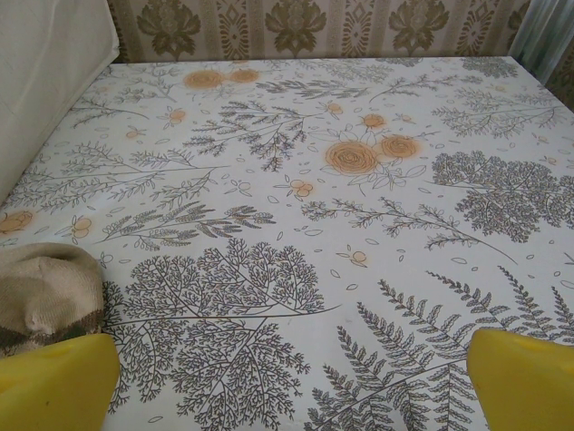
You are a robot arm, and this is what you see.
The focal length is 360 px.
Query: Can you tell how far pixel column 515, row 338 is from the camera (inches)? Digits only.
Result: 3.2
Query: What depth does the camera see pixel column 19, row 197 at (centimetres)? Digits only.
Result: 24.2
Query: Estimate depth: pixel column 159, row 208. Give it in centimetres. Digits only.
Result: 23.6
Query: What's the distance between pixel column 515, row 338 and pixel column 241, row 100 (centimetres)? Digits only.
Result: 29.6
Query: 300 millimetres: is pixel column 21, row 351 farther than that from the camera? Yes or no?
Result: No.
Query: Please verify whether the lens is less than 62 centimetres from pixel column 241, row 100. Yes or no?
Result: Yes.
